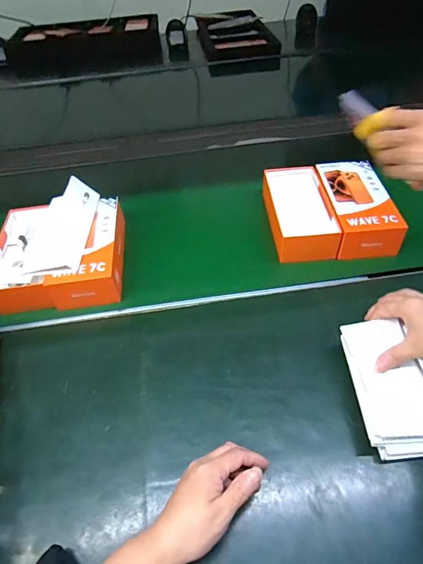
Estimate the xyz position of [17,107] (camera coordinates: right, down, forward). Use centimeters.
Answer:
(-67.3, -60.8, 131.6)

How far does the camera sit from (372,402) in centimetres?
40.4

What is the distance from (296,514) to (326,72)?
1623 mm

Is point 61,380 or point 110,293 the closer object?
point 61,380

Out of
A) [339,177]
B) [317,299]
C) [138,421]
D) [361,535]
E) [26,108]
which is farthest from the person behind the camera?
[26,108]

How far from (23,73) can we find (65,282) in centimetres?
114.3

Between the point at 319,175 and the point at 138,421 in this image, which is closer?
the point at 138,421

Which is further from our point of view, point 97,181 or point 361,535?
point 97,181

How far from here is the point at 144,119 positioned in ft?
4.385

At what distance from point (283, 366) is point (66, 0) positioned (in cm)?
161.6

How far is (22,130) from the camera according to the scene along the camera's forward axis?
4.357 feet

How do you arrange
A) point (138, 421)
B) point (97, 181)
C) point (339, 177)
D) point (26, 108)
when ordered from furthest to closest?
point (26, 108) > point (97, 181) > point (339, 177) > point (138, 421)

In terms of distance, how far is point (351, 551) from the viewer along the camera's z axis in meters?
0.355

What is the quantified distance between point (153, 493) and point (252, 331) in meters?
0.218

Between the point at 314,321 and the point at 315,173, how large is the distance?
0.898 feet

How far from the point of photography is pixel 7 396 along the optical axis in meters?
0.454

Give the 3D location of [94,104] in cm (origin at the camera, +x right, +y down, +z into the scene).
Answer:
(-40.0, -60.7, 128.7)

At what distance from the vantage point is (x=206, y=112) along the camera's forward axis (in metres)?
1.401

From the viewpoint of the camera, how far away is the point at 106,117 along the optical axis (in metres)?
1.312

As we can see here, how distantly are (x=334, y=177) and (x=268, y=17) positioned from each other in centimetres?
110.5

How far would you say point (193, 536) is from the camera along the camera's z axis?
32.0 cm

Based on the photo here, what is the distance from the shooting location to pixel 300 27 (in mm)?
1234

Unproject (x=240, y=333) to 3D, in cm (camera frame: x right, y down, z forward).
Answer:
(3.8, 6.8, 50.1)
